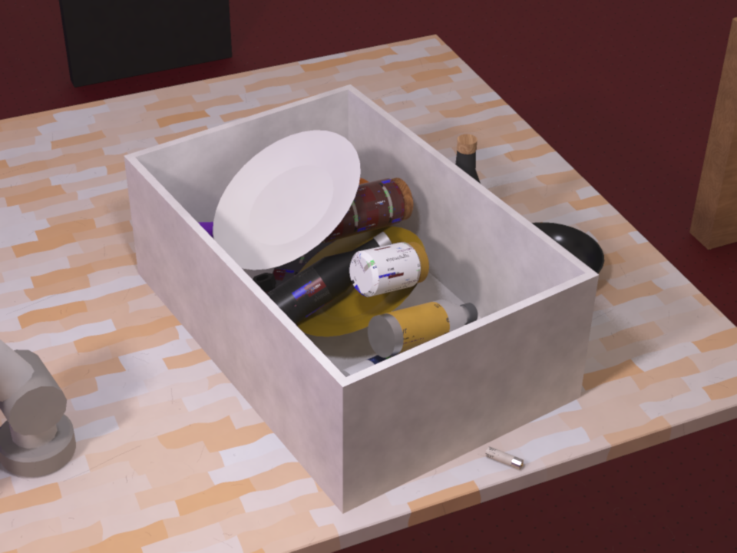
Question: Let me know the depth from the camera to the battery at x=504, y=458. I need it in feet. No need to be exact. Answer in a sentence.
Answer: Relative to the camera, the battery at x=504, y=458 sits at a depth of 6 feet.

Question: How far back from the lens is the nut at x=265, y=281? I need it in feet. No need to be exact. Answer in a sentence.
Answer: The nut at x=265, y=281 has a depth from the camera of 6 feet.

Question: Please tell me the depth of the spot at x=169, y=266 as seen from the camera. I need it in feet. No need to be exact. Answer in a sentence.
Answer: The spot at x=169, y=266 has a depth from the camera of 6 feet.

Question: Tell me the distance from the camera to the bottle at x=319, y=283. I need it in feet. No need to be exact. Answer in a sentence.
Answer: The scene depth at the bottle at x=319, y=283 is 6 feet.

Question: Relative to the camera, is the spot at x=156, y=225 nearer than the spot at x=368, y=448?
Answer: No.

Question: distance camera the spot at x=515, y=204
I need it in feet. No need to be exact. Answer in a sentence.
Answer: Relative to the camera, the spot at x=515, y=204 sits at a depth of 7 feet.

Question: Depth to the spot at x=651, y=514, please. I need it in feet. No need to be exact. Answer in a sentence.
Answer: In this image, the depth of the spot at x=651, y=514 is roughly 8 feet.

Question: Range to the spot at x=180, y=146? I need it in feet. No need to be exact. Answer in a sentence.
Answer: The scene depth at the spot at x=180, y=146 is 6 feet.

